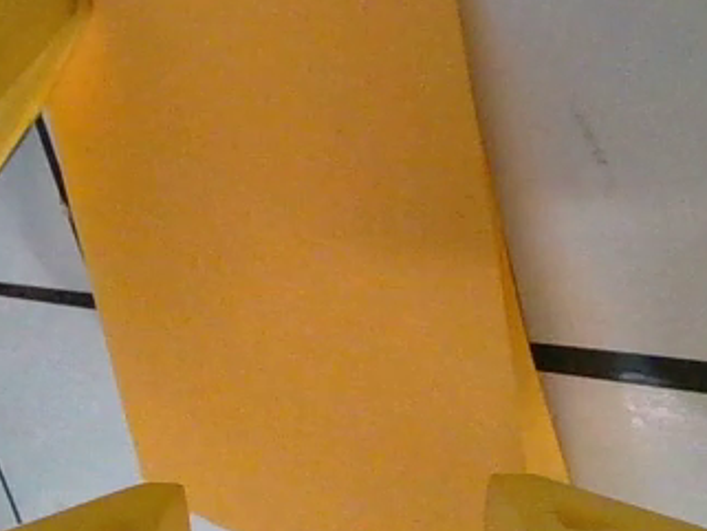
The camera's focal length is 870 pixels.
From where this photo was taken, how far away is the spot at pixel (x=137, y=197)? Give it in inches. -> approximately 6.0 in
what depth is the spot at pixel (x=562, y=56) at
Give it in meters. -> approximately 0.091 m
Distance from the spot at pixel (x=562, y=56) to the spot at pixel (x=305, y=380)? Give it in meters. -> approximately 0.069 m
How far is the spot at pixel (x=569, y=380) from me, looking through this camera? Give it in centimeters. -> approximately 10.9 cm
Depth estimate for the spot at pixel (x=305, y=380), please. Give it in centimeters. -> approximately 13.9 cm
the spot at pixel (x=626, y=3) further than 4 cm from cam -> yes
